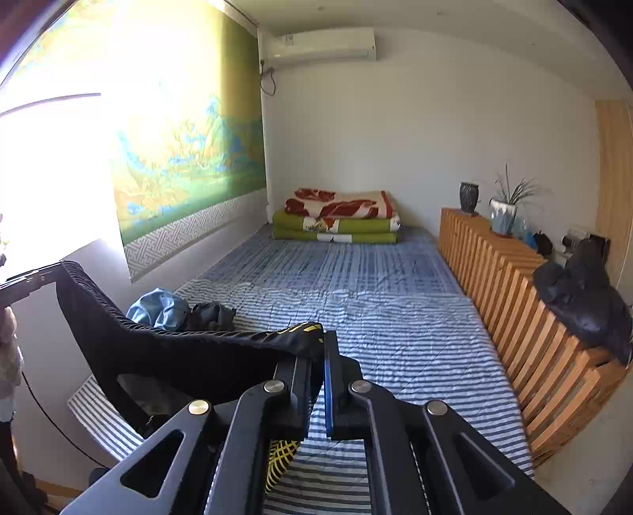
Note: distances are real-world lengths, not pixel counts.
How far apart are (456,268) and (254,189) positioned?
1.556 meters

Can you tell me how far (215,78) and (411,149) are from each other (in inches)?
61.35

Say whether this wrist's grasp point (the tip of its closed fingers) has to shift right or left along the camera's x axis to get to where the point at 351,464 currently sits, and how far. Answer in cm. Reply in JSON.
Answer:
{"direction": "right", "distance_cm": 6.7}

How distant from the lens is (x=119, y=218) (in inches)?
26.59

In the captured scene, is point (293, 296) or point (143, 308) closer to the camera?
point (143, 308)

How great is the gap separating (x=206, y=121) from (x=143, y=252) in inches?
32.51

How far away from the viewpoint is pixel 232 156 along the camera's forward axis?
4.672 feet

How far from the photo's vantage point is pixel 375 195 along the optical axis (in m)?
1.859

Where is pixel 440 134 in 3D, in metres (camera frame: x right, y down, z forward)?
(1.016, -1.178, 1.615)

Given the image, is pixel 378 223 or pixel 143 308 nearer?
pixel 143 308

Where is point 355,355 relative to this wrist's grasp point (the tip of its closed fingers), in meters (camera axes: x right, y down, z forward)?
(0.109, 0.200, 0.574)

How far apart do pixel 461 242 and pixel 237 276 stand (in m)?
1.206

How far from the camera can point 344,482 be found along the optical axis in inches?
14.12

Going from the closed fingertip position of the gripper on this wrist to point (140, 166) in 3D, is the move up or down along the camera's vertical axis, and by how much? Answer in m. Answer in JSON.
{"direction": "up", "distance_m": 0.482}

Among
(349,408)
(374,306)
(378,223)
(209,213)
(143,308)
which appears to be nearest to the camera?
(349,408)

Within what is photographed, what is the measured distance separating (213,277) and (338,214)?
90.8 cm

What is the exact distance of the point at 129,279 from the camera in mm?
780

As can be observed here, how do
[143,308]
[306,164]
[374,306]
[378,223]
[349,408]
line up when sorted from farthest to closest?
[306,164] → [378,223] → [374,306] → [143,308] → [349,408]

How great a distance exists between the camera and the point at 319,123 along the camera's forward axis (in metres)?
1.750

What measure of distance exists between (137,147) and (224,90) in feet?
2.775

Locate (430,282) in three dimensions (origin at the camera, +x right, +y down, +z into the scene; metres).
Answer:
(0.545, 0.033, 1.119)

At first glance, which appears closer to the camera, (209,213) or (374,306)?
(374,306)

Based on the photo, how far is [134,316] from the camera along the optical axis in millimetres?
588

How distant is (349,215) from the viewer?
162.1cm

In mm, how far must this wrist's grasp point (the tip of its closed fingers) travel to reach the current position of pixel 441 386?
603

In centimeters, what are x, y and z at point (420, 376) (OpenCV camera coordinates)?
(28.3, 28.0, 60.3)

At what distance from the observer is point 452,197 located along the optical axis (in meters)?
1.814
